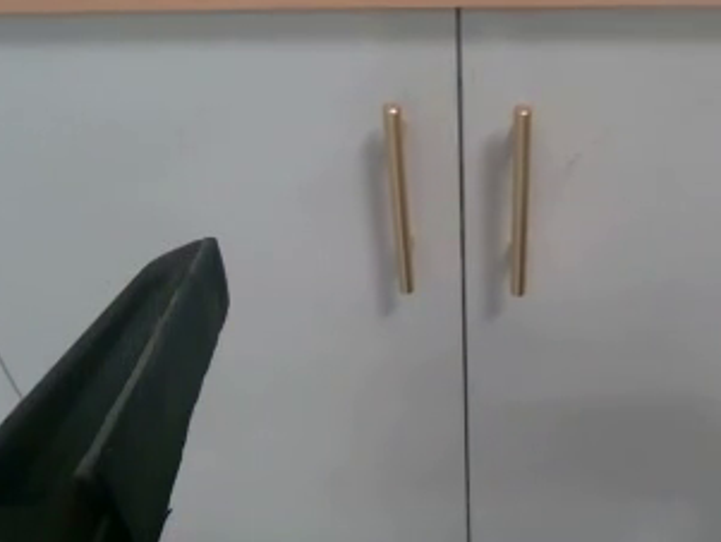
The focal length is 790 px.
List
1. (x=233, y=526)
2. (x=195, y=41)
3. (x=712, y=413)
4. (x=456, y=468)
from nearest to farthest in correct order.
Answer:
(x=195, y=41) < (x=712, y=413) < (x=456, y=468) < (x=233, y=526)

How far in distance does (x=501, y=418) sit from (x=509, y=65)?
339mm

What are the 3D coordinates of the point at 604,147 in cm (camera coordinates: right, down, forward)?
(16.6, -8.4, 51.3)

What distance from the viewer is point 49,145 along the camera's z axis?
1.887 ft

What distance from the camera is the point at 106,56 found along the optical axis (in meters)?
0.525

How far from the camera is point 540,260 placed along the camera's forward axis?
0.580 meters

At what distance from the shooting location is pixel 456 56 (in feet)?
1.605

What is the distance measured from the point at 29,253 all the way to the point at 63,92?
0.154 meters

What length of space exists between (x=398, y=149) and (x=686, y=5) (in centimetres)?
19.1

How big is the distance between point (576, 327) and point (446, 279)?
0.116 m

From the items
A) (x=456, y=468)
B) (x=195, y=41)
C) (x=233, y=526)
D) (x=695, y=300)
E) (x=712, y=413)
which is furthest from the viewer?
(x=233, y=526)

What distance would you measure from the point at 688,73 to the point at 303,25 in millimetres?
241

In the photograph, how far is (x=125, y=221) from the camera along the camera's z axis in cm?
60.9

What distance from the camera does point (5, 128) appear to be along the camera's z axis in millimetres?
572

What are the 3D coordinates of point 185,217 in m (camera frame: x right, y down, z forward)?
(-0.124, -0.040, 0.600)

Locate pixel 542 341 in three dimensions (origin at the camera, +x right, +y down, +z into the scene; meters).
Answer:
(0.153, 0.058, 0.633)

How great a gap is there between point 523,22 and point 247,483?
1.752 ft

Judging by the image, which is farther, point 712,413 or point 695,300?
point 712,413

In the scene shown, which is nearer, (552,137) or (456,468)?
(552,137)

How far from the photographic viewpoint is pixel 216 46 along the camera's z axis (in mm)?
509

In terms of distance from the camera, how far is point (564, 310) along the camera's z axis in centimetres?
60.8

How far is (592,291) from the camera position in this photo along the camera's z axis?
593 millimetres

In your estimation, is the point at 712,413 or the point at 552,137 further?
the point at 712,413
